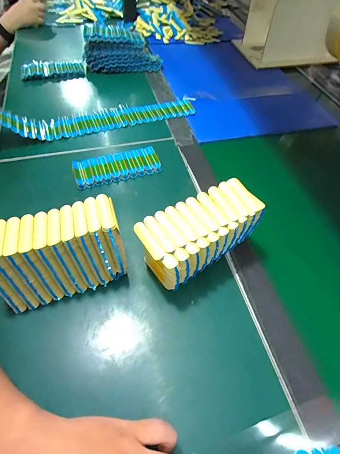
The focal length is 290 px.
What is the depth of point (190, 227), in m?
0.346
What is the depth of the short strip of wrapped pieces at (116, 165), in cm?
52.9
